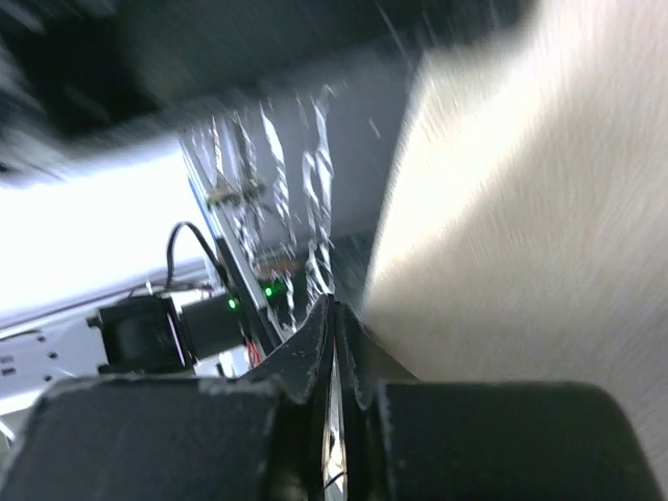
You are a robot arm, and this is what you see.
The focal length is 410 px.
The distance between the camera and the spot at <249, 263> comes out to 0.39 m.
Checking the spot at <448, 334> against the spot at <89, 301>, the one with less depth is the spot at <448, 334>.
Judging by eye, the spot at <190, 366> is 0.40 m from the camera.
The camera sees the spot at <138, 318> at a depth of 0.38 m.
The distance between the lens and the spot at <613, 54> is 0.06 m.
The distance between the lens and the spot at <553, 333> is 0.09 m.
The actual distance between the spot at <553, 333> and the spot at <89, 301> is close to 0.81 m.
